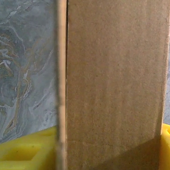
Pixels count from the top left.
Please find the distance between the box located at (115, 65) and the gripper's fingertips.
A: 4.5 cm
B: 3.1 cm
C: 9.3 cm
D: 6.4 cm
A
